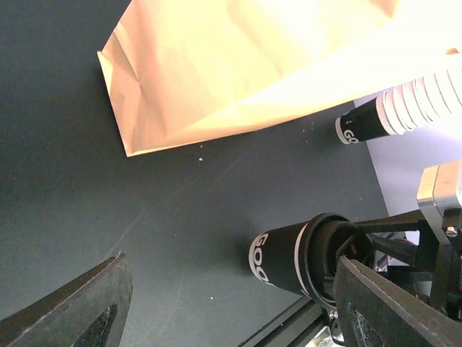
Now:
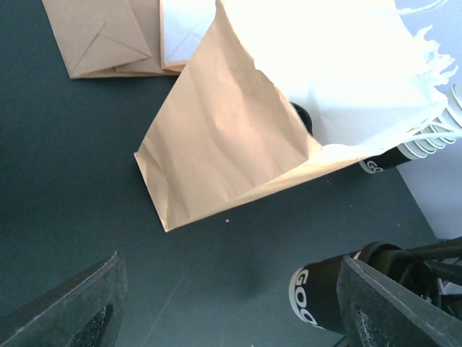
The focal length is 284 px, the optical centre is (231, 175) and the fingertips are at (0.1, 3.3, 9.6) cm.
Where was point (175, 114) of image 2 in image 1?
out of view
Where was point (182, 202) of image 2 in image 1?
[159, 113]
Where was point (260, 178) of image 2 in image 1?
[294, 62]
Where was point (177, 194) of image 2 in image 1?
[152, 103]
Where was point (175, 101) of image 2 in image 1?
out of view
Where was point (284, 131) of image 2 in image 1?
out of view
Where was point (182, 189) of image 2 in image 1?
[163, 94]
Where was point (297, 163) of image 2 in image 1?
[369, 27]
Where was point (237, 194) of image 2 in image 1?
[249, 92]
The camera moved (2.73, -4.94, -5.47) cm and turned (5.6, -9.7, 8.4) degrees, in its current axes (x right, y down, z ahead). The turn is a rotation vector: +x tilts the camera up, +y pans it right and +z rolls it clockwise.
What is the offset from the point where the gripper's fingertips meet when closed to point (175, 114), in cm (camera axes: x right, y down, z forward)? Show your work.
In image 1: out of view, so can't triangulate
Depth ≈ 25.2 cm
Right of the camera = (x - centre x) · depth / focal length = (175 - 231) · 25.2 / 284 = -5.0 cm
Down from the camera = (y - centre y) · depth / focal length = (114 - 175) · 25.2 / 284 = -5.4 cm
From the fingertips = (right, down, depth) - fingertips = (-5.0, -5.4, 25.2) - (0.1, 3.3, 9.6) = (-5.1, -8.7, 15.6) cm
If I closed now, would that point be between the fingertips? no
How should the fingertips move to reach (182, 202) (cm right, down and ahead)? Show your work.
In image 1: (159, 113)
Lens distortion: small
With the camera's turn undone = (159, 113) rotated by (-5.6, 9.7, -8.4) degrees = (203, 150)
Parallax in y = 150 - 202 = -52 px
Pixels from centre = 150 - 175 = -25 px
Depth = (focal length · move down - pixels from centre · move ahead) / parallax = (284 · (-4.94) - (-25) · (-5.47)) / (-52) = (-1402.96 - 136.75) / (-52) = -1539.71 / (-52) = 29.6 cm
Right of the camera = (x - centre x) · depth / focal length = (182 - 231) · 29.6 / 284 = -5.1 cm
Down from the camera = (y - centre y) · depth / focal length = (202 - 175) · 29.6 / 284 = 2.8 cm
From the fingertips = (right, down, depth) - fingertips = (-5.1, 2.8, 29.6) - (0.1, 3.3, 9.6) = (-5.2, -0.5, 20.0) cm
If I closed now, would that point be between the fingertips? no
